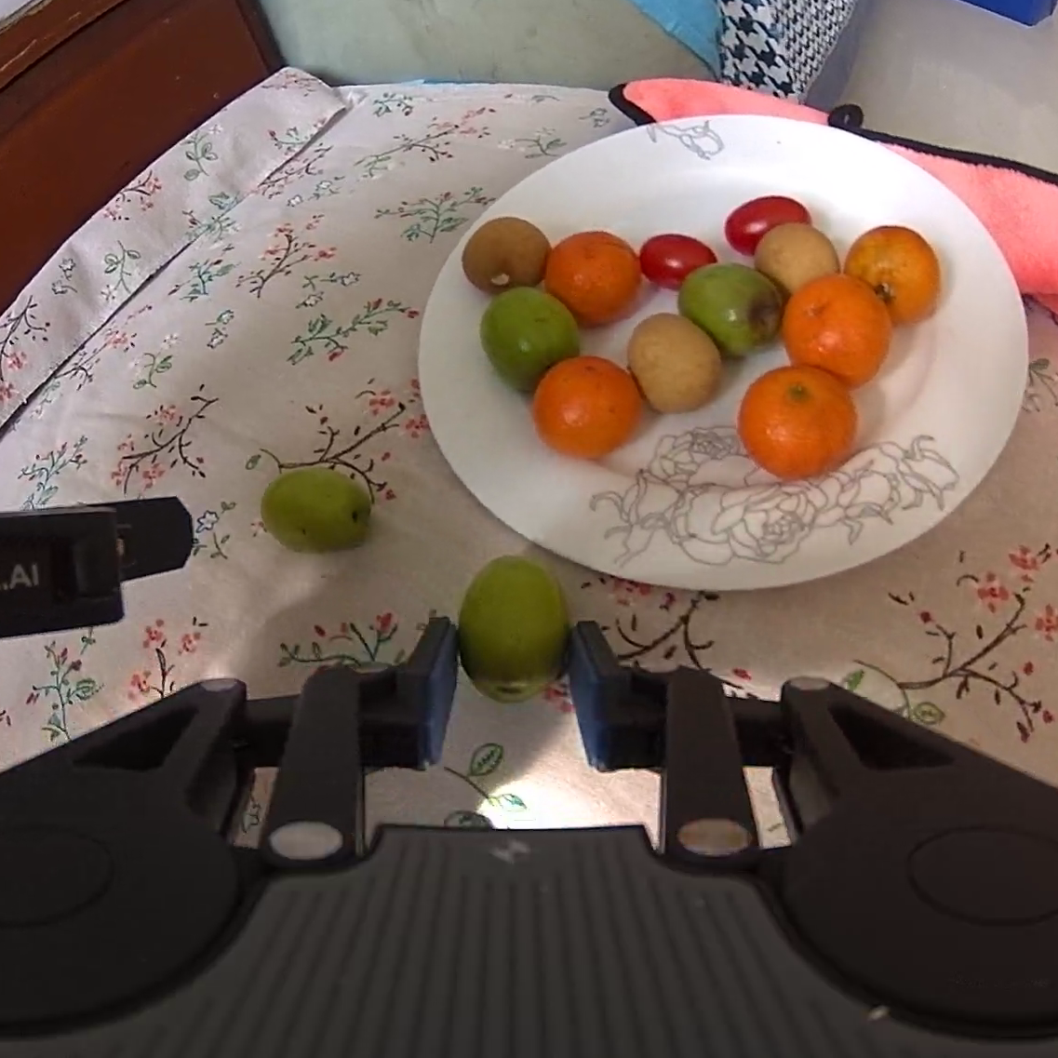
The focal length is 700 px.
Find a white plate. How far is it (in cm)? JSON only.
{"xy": [705, 156], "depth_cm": 25.4}
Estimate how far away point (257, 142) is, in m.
0.39
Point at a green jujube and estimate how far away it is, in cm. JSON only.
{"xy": [515, 626], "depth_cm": 13.3}
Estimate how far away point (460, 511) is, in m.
0.21
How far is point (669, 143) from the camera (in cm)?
26.2
